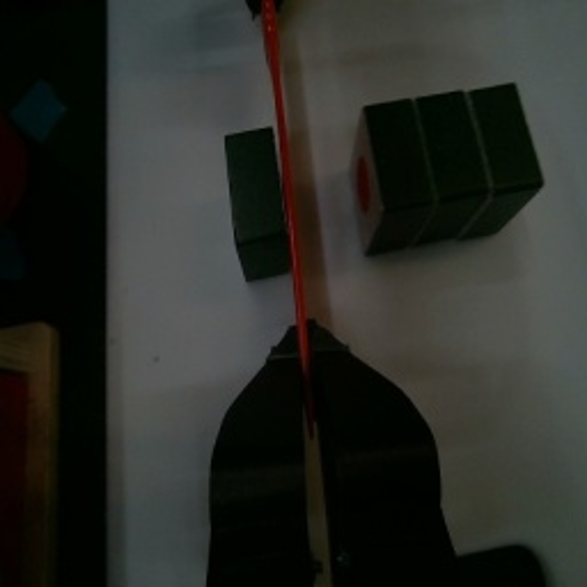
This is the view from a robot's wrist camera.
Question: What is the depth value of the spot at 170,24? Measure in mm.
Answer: 156 mm or so.

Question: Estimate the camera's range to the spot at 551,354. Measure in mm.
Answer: Approximately 134 mm.

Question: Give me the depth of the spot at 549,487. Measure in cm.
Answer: Looks like 12.8 cm.

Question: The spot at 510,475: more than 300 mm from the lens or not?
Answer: no

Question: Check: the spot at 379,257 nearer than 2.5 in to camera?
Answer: no

